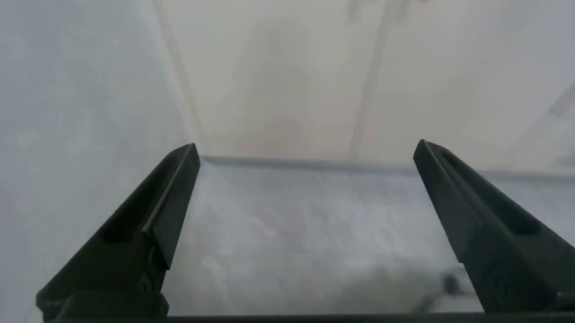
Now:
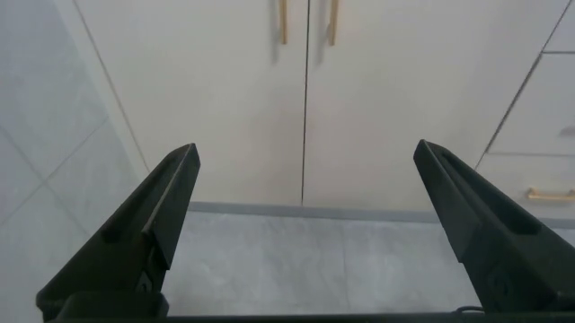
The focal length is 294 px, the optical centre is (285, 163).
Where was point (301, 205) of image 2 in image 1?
[347, 160]
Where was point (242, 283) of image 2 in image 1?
[293, 233]
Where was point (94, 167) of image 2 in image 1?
[163, 124]
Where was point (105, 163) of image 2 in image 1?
[170, 120]
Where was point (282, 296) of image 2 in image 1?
[332, 245]
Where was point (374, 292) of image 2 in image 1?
[416, 243]
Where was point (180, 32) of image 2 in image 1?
out of view
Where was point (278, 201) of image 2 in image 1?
[329, 157]
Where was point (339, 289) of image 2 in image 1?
[384, 239]
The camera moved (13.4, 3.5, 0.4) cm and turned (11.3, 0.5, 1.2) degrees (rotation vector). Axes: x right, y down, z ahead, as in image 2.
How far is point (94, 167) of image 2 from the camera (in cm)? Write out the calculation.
Match in image 1: (163, 124)
Lens distortion: small
Without the rotation = (163, 124) rotated by (-11.3, -0.5, -1.2) degrees = (161, 185)
Shift in x = 161 - 94 = 67 px
Pixels from centre = 161 - 285 = -124 px
Depth = (focal length * move right - pixels from centre * move ahead) / shift = (294 * 13.4 - (-124) * 0.4) / 67 = (3939.6 - (-49.6)) / 67 = 3989.2 / 67 = 59.5 cm
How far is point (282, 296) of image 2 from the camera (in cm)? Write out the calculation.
Match in image 1: (332, 245)
Lens distortion: small
Without the rotation = (332, 245) rotated by (-11.3, -0.5, -1.2) degrees = (335, 311)
Shift in x = 335 - 282 = 53 px
Pixels from centre = 335 - 285 = 50 px
Depth = (focal length * move right - pixels from centre * move ahead) / shift = (294 * 13.4 - 50 * 0.4) / 53 = (3939.6 - 20) / 53 = 3919.6 / 53 = 74.0 cm
